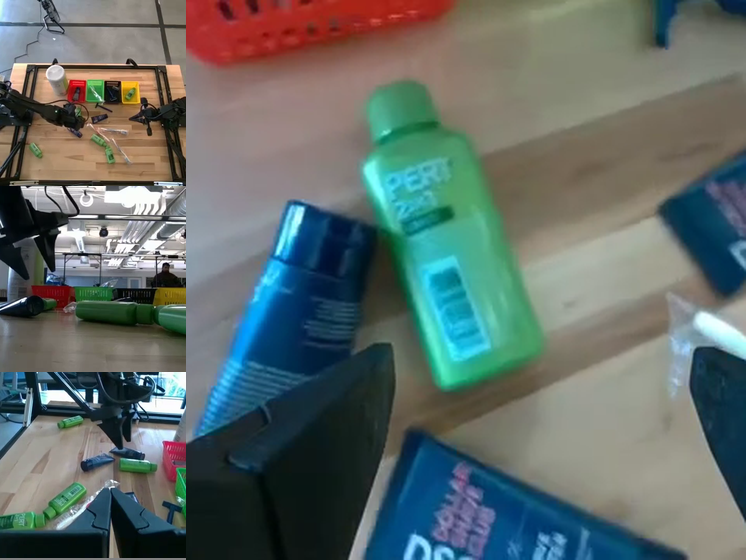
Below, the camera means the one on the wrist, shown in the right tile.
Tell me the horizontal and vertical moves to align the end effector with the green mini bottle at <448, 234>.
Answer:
The offset is 2.4 cm left and 1.8 cm up.
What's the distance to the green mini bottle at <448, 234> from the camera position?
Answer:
Roughly 15.2 cm from the viewpoint.
